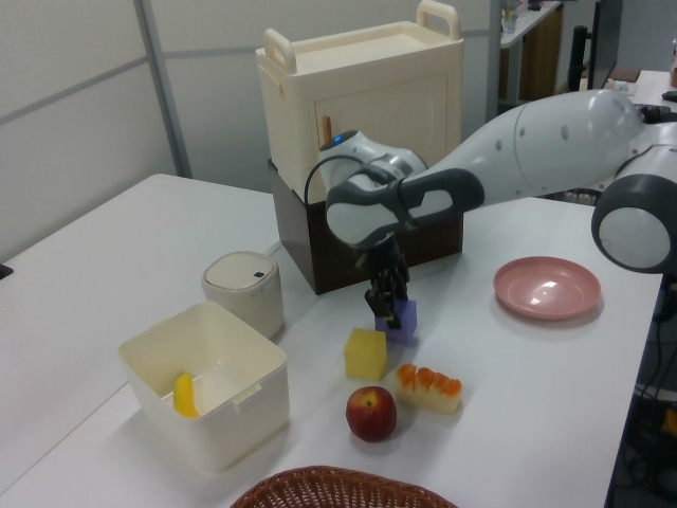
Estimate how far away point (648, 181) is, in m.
0.619
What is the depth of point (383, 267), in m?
1.064
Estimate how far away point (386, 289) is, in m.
1.091
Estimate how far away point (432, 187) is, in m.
0.789
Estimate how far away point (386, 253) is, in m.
1.056
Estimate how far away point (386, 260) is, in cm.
106.0
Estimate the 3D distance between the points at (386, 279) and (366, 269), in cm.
4.2
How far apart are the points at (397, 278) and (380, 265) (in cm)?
7.8
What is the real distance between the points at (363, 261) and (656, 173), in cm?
52.3
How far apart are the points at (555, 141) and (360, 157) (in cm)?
33.7
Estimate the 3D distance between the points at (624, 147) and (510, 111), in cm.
14.4
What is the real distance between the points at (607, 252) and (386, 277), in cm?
47.3
